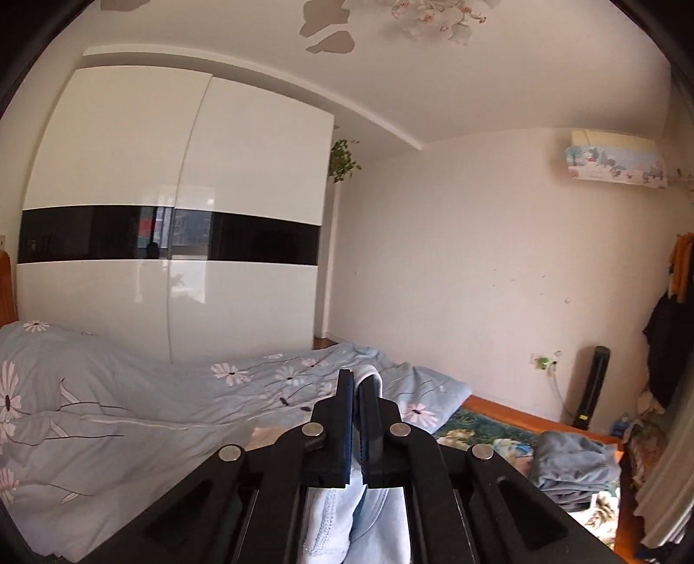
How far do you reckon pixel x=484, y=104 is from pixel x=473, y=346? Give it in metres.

2.040 metres

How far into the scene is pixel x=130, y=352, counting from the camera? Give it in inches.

43.4 inches

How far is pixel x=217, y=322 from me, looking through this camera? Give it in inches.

58.0 inches

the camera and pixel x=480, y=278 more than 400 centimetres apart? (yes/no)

No

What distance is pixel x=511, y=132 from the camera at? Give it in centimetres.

165.1 centimetres

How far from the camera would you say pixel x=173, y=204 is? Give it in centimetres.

116.4 centimetres

